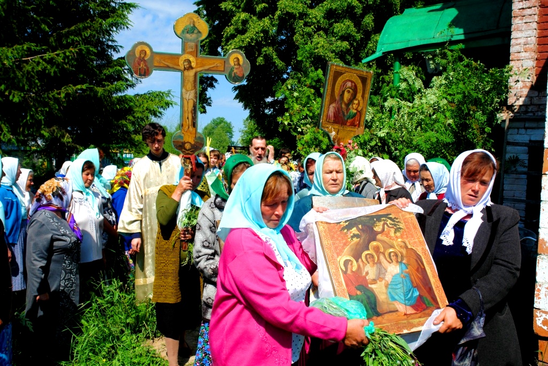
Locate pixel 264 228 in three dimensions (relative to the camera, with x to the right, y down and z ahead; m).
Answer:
(-0.05, 0.24, 2.27)

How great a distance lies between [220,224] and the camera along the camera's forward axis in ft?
7.50

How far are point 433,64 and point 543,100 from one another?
17.3ft

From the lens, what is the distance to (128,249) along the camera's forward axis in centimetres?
611

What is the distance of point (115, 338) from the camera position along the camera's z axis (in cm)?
466

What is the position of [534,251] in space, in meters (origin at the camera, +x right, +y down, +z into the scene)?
(2.47, 0.65, 4.17)

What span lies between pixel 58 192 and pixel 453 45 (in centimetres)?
1107

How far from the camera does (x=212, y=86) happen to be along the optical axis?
23.8 meters

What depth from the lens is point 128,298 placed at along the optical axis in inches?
203

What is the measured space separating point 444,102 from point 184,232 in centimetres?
604

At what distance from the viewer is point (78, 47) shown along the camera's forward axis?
1783 cm

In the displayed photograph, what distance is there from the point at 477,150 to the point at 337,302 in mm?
1309

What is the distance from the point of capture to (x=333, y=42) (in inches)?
728

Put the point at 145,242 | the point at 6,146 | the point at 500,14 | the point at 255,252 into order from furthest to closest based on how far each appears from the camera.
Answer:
the point at 6,146, the point at 500,14, the point at 145,242, the point at 255,252

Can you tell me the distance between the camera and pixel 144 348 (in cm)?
457

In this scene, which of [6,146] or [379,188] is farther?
[6,146]

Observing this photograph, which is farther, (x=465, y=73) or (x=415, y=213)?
(x=465, y=73)

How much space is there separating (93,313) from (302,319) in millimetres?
3597

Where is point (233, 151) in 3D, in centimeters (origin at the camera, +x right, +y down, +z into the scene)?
(-102, -80, 1105)

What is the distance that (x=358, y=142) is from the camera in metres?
8.23

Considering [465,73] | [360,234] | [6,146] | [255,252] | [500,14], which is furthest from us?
[6,146]

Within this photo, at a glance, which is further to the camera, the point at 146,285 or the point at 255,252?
the point at 146,285

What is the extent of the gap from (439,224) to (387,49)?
11.8 metres
